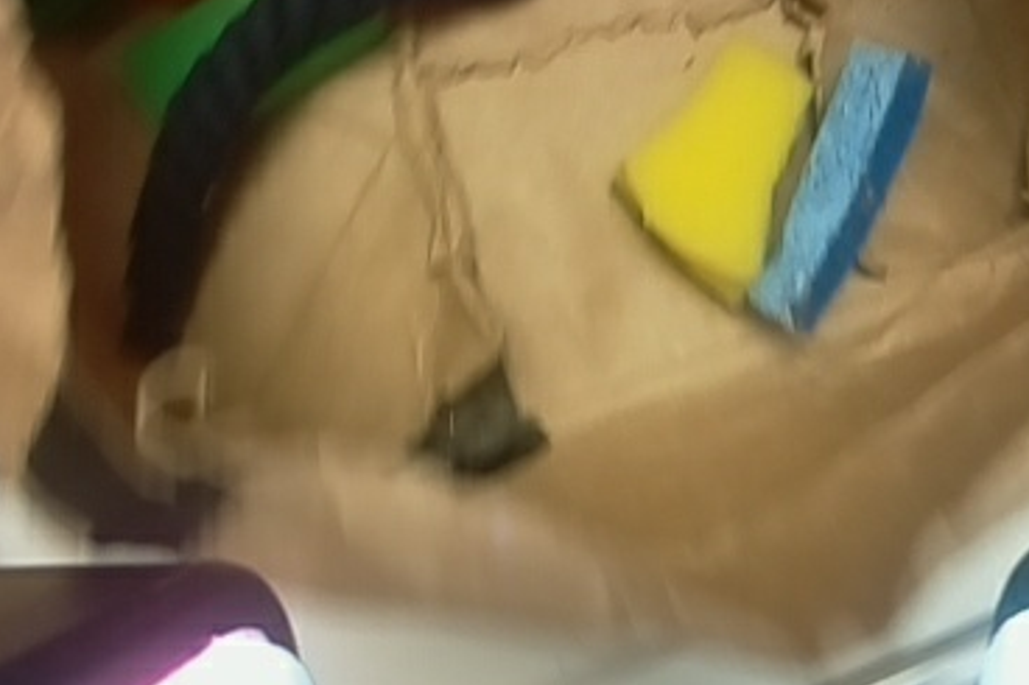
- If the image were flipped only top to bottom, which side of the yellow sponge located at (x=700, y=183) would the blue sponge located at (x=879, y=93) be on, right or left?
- Right.
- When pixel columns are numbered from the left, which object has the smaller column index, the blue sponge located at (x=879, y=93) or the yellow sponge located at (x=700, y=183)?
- The yellow sponge.
